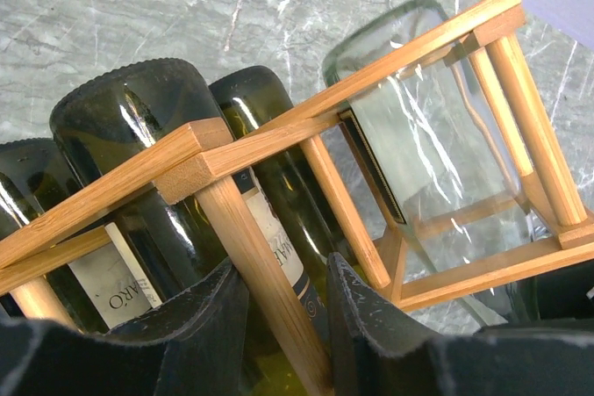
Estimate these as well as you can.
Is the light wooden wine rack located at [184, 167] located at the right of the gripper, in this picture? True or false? False
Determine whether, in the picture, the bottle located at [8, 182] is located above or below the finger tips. Above
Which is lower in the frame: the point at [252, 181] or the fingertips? The fingertips
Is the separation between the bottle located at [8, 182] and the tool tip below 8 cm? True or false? False
